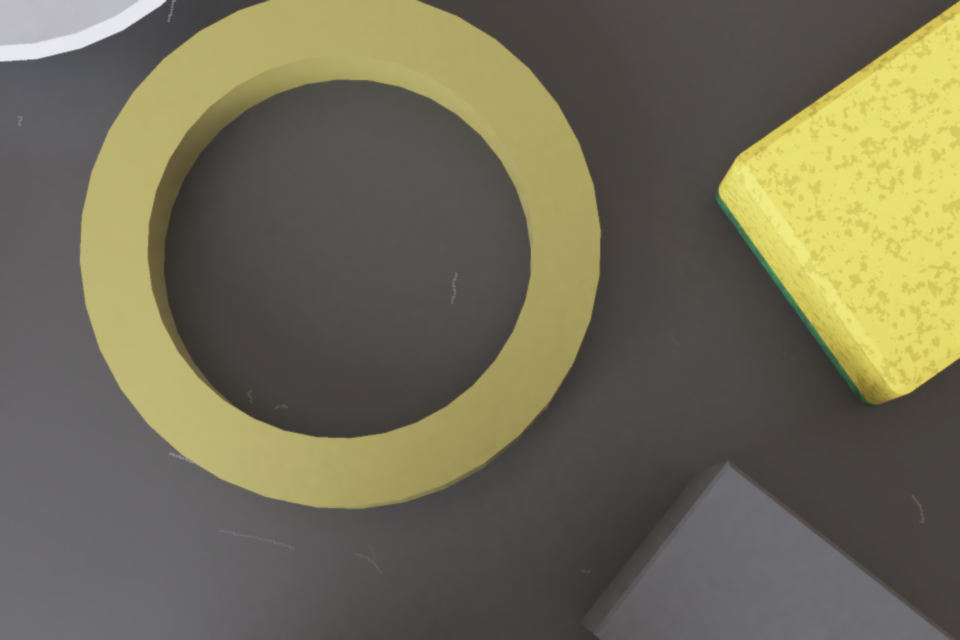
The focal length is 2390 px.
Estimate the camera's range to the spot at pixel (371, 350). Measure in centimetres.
49.3 cm
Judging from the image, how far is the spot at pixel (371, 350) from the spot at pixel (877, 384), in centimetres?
10.4 cm
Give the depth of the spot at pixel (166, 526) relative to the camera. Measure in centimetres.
48.9 cm
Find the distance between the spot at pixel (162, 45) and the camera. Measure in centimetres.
49.9 cm
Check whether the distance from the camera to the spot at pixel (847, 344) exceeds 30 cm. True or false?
true
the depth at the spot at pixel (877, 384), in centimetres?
46.2 cm
